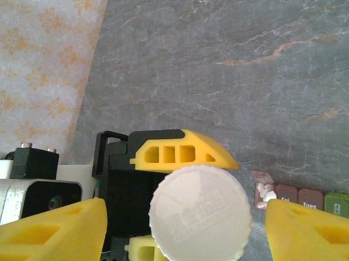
How far do I shift left or right to line up with the containers located at (303, 199)? Report lengths in centimetres.
right by 15 cm

What's the forward offset of the containers located at (303, 199) from the fingertips along the tool axis? Report lengths in centimetres.
15 cm

